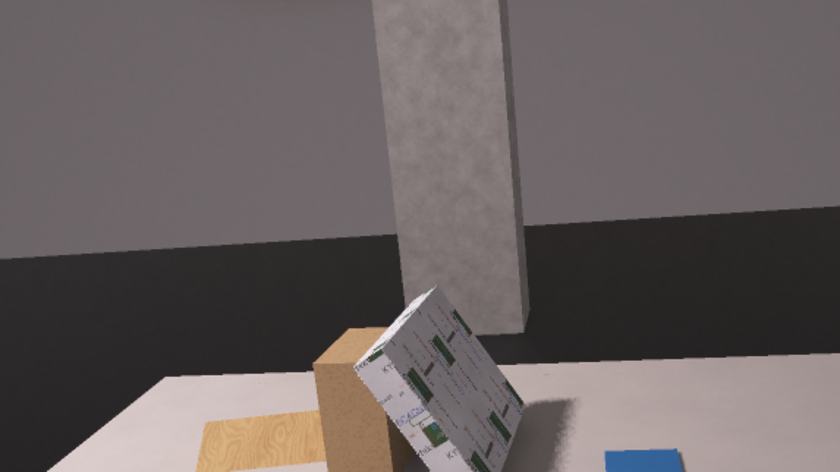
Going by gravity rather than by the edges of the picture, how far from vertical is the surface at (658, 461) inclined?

90 deg.

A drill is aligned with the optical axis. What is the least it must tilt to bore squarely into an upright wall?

11 deg.

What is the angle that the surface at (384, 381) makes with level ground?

90 deg.

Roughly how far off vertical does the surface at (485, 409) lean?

32 deg.

